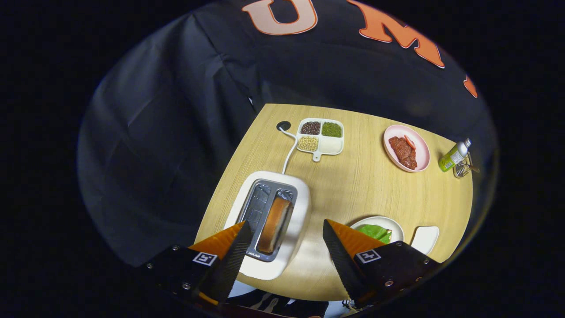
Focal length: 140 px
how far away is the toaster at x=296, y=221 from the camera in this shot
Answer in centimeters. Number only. 20.4
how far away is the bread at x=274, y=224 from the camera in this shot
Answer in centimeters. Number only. 17.1
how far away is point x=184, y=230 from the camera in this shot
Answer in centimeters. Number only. 60.8
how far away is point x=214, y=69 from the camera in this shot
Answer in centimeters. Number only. 54.4
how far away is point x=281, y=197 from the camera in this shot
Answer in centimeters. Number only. 23.1
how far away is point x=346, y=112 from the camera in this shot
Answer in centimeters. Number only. 55.1
